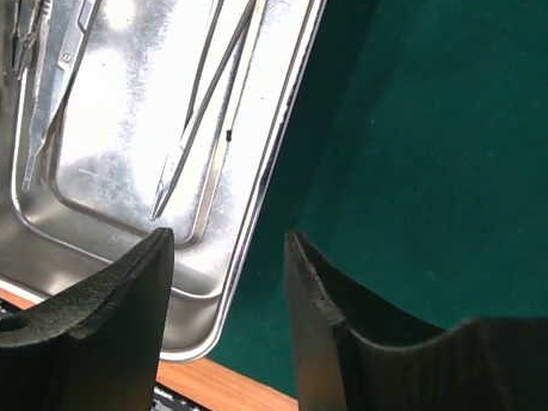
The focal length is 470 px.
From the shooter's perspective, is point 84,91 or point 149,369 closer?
point 149,369

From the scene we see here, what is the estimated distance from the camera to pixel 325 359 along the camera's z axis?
77 millimetres

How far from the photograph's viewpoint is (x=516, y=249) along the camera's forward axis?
0.213 meters

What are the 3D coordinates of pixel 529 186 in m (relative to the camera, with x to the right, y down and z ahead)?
(0.109, -0.008, 0.203)

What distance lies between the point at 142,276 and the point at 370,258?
0.480 ft

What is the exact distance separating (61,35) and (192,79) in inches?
2.95

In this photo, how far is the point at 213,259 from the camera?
24.9 cm

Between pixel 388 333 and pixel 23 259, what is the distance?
0.770 feet

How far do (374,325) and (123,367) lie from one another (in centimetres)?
5.0

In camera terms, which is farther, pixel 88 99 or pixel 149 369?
pixel 88 99

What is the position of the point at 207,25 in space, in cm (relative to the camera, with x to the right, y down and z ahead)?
(-3.1, -8.4, 21.1)

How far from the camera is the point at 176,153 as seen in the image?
234 millimetres

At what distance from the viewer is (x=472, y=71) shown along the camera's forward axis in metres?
0.193

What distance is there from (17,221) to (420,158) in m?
0.227

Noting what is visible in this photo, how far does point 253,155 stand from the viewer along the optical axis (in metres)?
0.226

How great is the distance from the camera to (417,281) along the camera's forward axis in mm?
228

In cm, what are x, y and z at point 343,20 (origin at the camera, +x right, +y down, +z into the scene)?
(3.0, -7.9, 19.8)

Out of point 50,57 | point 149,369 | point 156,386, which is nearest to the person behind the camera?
point 149,369

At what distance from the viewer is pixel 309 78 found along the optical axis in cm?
20.8

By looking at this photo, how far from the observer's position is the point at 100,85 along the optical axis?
231 millimetres

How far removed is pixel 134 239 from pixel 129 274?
0.528ft

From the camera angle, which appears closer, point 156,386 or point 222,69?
point 222,69

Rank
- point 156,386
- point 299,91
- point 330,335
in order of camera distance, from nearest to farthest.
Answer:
point 330,335
point 299,91
point 156,386
